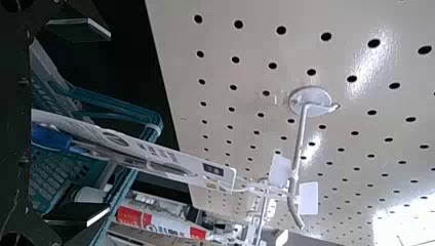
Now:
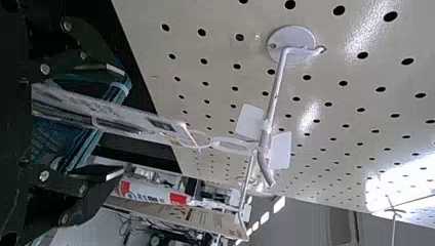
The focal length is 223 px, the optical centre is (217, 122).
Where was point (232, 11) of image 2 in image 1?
[261, 74]
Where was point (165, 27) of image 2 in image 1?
[202, 81]
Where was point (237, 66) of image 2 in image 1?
[261, 114]
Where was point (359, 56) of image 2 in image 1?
[369, 113]
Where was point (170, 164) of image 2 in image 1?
[179, 195]
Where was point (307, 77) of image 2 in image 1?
[322, 126]
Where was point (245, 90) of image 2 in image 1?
[266, 135]
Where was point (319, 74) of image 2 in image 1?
[333, 124]
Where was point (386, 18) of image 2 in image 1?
[390, 87]
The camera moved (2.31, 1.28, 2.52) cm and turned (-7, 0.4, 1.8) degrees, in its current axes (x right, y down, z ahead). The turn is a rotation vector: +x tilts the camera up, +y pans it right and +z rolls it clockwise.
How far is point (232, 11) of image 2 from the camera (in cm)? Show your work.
In image 1: (261, 74)
Lens distortion: small
Corrected for the turn = (261, 74) rotated by (7, -0.4, -1.8) degrees = (259, 43)
Parallax in y = 43 - 11 = 32 px
Pixels from centre = 43 - 122 = -79 px
Depth = (focal length × move down - pixels from centre × move ahead) / parallax = (223 × 1.28 - (-79) × 2.52) / 32 = (285.44 - (-199.08)) / 32 = 484.52 / 32 = 15.1 cm
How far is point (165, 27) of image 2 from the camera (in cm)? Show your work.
In image 1: (202, 81)
Lens distortion: small
Corrected for the turn = (202, 81) rotated by (7, -0.4, -1.8) degrees = (198, 53)
Parallax in x = 198 - 165 = 33 px
Pixels from centre = 198 - 217 = -19 px
Depth = (focal length × move right - pixels from centre × move ahead) / parallax = (223 × 2.31 - (-19) × 2.52) / 33 = (515.13 - (-47.88)) / 33 = 563.01 / 33 = 17.1 cm
